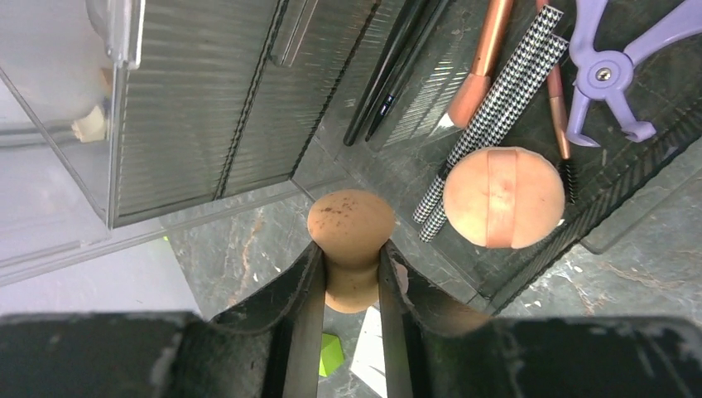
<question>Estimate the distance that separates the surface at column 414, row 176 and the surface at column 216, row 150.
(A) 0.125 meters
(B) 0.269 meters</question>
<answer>A</answer>
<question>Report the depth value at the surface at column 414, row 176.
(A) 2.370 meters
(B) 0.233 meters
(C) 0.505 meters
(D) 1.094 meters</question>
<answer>B</answer>
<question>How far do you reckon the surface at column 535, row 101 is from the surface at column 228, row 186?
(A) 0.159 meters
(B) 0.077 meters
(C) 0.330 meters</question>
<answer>A</answer>
